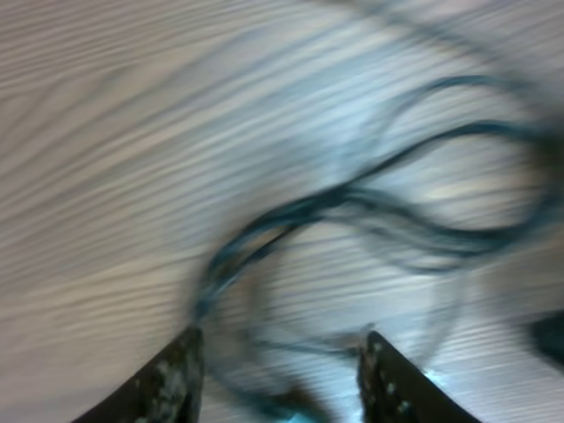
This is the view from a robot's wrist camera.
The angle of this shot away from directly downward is 4°.
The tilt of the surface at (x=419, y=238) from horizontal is 0°.
